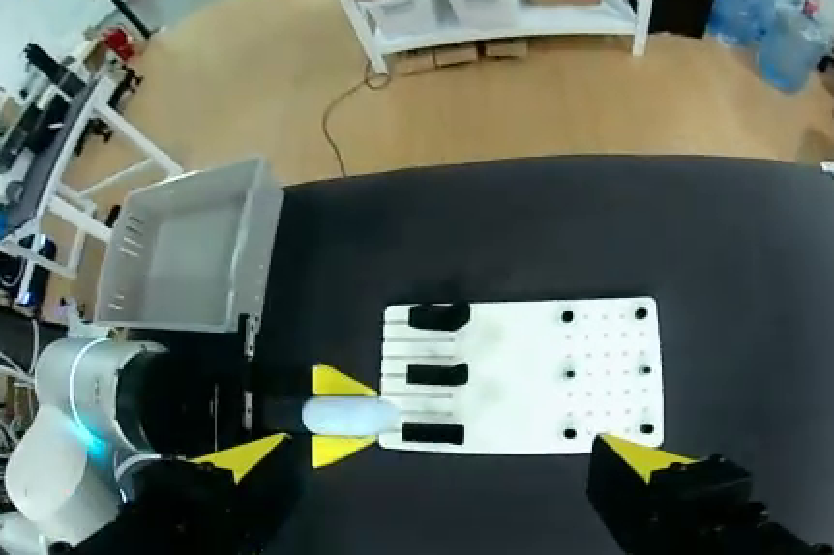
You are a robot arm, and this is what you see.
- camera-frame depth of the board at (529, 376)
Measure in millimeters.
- Approximately 405 mm.
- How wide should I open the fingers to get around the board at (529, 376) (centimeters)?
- Approximately 15.6 cm.
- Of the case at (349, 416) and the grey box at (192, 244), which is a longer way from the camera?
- The grey box.
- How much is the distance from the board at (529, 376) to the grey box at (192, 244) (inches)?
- Approximately 21.8 in.
